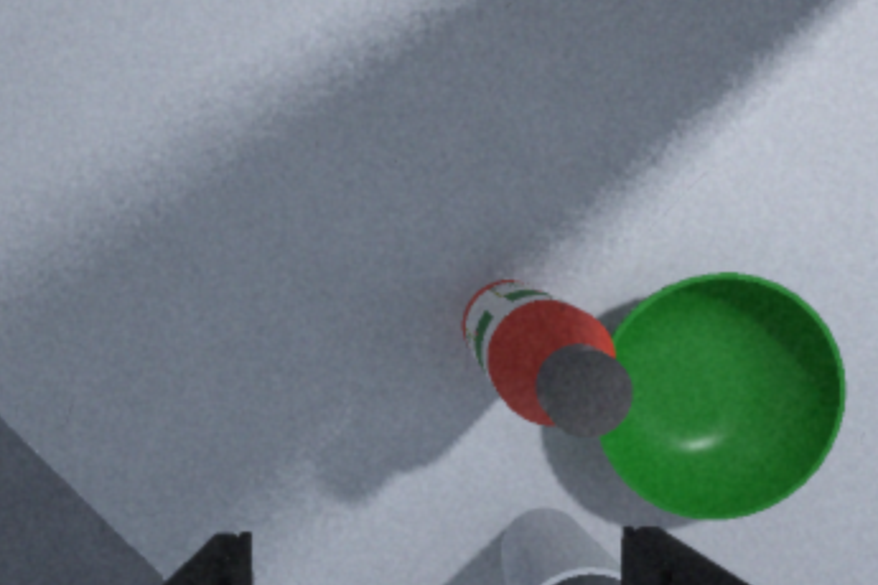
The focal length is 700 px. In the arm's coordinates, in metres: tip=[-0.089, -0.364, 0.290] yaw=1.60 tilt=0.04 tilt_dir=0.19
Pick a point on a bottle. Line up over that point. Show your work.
Bottle: pixel (543, 362)
Going straight down, the gripper lands at: (401, 345)
Offset right in the picture ≈ 0.047 m
Offset up in the picture ≈ 0.020 m (measured in the arm's xy plane; from this camera angle, the point appears below the landing spot)
Picture right, in the arm's axes = (cos(yaw), sin(yaw)) = (cos(1.60), sin(1.60)) = (-0.029, 1.000)
Picture up, in the arm's axes = (-sin(yaw), cos(yaw)) = (-1.000, -0.029)
Move = offset right * picture right + offset up * picture up = 0.047 * (-0.029, 1.000) + 0.020 * (-1.000, -0.029) = (-0.021, 0.046) m
New position = tip + move = (-0.089, -0.364) + (-0.021, 0.046) = (-0.110, -0.318) m
Distance to move = sqrt((-0.021)^2 + 0.046^2) = 0.051 m
Already lined up (within 0.02 m)? 0.051 >= 0.02, so no
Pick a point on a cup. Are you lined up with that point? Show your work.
Cup: pixel (550, 558)
Going straight down, the gripper lands at: (401, 345)
Offset right in the picture ≈ 0.067 m
Offset up in the picture ≈ -0.089 m
Picture right, in the arm's axes = (cos(yaw), sin(yaw)) = (cos(1.60), sin(1.60)) = (-0.029, 1.000)
Picture up, in the arm's axes = (-sin(yaw), cos(yaw)) = (-1.000, -0.029)
Move = offset right * picture right + offset up * picture up = 0.067 * (-0.029, 1.000) + (-0.089) * (-1.000, -0.029) = (0.087, 0.070) m
New position = tip + move = (-0.089, -0.364) + (0.087, 0.070) = (-0.002, -0.294) m
Distance to move = sqrt(0.087^2 + 0.070^2) = 0.112 m
Lined up (within 0.02 m)? 0.112 >= 0.02, so no
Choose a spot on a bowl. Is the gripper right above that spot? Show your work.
Bowl: pixel (726, 395)
Going straight down, the gripper lands at: (401, 345)
Offset right in the picture ≈ 0.179 m
Offset up in the picture ≈ -0.029 m
Picture right, in the arm's axes = (cos(yaw), sin(yaw)) = (cos(1.60), sin(1.60)) = (-0.029, 1.000)
Picture up, in the arm's axes = (-sin(yaw), cos(yaw)) = (-1.000, -0.029)
Move = offset right * picture right + offset up * picture up = 0.179 * (-0.029, 1.000) + (-0.029) * (-1.000, -0.029) = (0.024, 0.180) m
New position = tip + move = (-0.089, -0.364) + (0.024, 0.180) = (-0.065, -0.184) m
Distance to move = sqrt(0.024^2 + 0.180^2) = 0.182 m
Lined up (within 0.02 m)? 0.182 >= 0.02, so no
